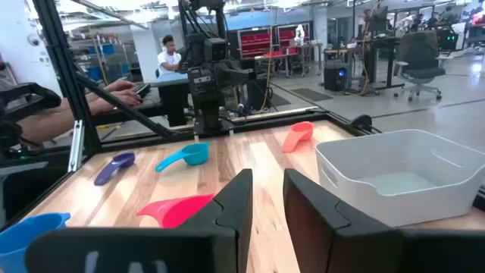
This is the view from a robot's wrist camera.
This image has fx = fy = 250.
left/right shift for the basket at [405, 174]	27.7 cm right
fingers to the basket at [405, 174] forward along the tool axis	29.2 cm
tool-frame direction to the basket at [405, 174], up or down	down
